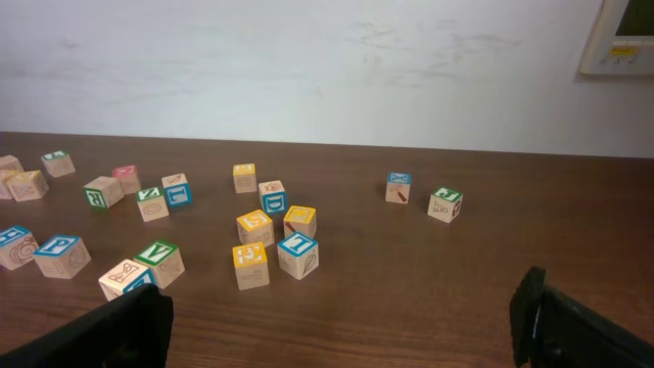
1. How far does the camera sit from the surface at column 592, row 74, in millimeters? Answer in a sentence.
Looking through the camera, the surface at column 592, row 74 is about 520 mm away.
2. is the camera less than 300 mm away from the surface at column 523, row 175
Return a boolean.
False
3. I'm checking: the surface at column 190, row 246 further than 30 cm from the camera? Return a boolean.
True
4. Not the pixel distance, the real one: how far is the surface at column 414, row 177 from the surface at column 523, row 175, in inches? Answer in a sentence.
The real-world distance between the surface at column 414, row 177 and the surface at column 523, row 175 is approximately 7.0 in.
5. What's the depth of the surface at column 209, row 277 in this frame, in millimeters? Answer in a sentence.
In camera coordinates, the surface at column 209, row 277 has a depth of 338 mm.
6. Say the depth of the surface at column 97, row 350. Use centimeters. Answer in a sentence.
The surface at column 97, row 350 lies at roughly 6.6 cm from the camera.
